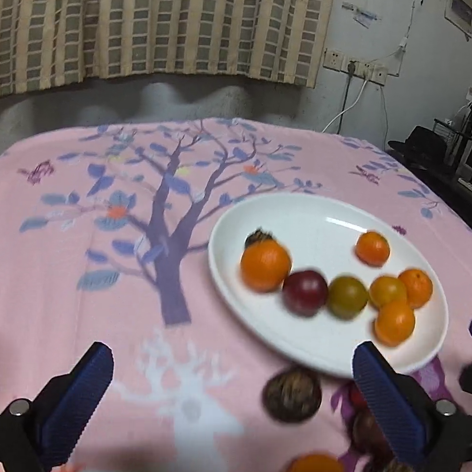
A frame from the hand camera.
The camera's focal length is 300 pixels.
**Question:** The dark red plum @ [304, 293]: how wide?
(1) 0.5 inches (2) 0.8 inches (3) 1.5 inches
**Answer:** 3

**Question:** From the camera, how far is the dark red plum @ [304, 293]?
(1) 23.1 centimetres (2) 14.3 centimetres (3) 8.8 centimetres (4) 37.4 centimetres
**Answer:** 1

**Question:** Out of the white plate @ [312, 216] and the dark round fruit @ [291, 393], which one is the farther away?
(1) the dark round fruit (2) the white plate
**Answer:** 2

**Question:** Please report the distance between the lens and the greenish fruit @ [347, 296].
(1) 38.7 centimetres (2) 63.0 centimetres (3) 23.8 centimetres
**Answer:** 3

